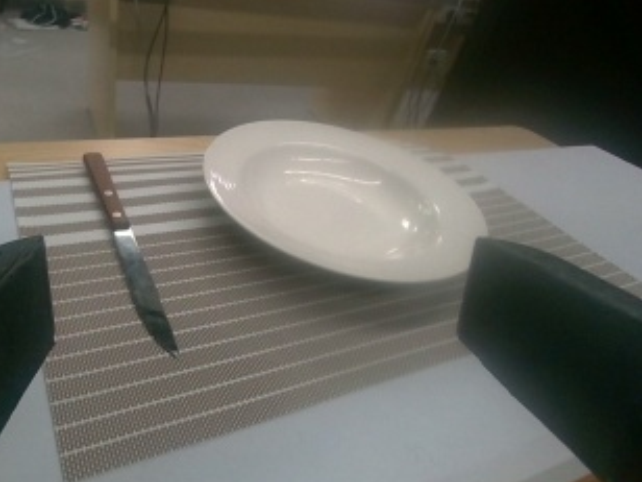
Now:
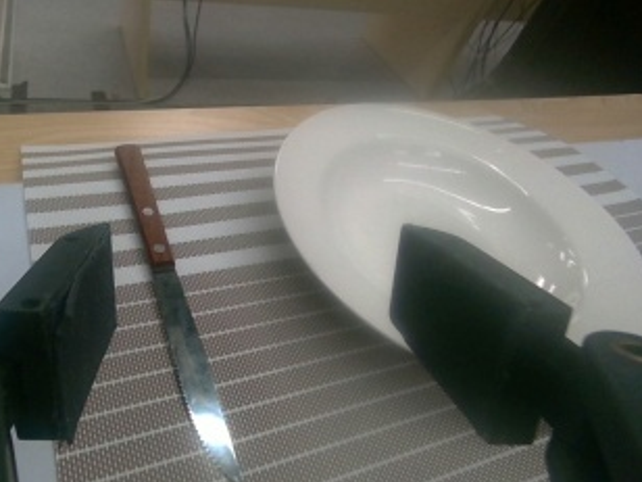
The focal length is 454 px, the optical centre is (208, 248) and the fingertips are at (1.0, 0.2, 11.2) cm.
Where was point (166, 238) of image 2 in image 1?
[123, 210]
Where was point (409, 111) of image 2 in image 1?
[310, 124]
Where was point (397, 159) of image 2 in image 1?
[299, 157]
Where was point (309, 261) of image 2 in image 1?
[235, 217]
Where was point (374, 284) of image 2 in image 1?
[287, 235]
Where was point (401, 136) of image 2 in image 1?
[303, 141]
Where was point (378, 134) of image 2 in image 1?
[285, 140]
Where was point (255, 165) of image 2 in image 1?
[196, 169]
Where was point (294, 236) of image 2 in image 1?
[222, 203]
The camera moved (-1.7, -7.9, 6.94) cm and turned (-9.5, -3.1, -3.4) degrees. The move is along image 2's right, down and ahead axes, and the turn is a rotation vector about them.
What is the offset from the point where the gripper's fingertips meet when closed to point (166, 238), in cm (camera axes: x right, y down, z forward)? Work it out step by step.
Match in image 1: (123, 210)
Lens distortion: small
Without the rotation = (123, 210) rotated by (9.5, 3.1, 3.4) degrees = (151, 129)
Disparity in y = 129 - 238 = -109 px
Pixels from centre = 129 - 248 = -119 px
Depth = (focal length * move down - pixels from centre * move ahead) / disparity = (454 * (-7.9) - (-119) * 6.94) / (-109) = (-3586.6 - (-825.86)) / (-109) = -2760.74 / (-109) = 25.3 cm
Right of the camera = (x - centre x) * depth / focal length = (166 - 208) * 25.3 / 454 = -2.3 cm
Down from the camera = (y - centre y) * depth / focal length = (238 - 248) * 25.3 / 454 = -0.6 cm
Offset = (right, down, depth) - fingertips = (-2.3, -0.6, 25.3) - (1.0, 0.2, 11.2) = (-3.3, -0.8, 14.1) cm
Is that point where the fingertips would close? no
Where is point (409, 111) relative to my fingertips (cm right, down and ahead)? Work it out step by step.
Match in image 1: (310, 124)
Lens distortion: small
Without the rotation = (310, 124) rotated by (9.5, 3.1, 3.4) degrees = (354, 44)
Disparity in y = 44 - 111 = -67 px
Pixels from centre = 44 - 248 = -204 px
Depth = (focal length * move down - pixels from centre * move ahead) / disparity = (454 * (-7.9) - (-204) * 6.94) / (-67) = (-3586.6 - (-1415.76)) / (-67) = -2170.84 / (-67) = 32.4 cm
Right of the camera = (x - centre x) * depth / focal length = (409 - 208) * 32.4 / 454 = 14.3 cm
Down from the camera = (y - centre y) * depth / focal length = (111 - 248) * 32.4 / 454 = -9.8 cm
Offset = (right, down, depth) - fingertips = (14.3, -9.8, 32.4) - (1.0, 0.2, 11.2) = (13.3, -10.0, 21.2) cm
Is that point where the fingertips would close? no
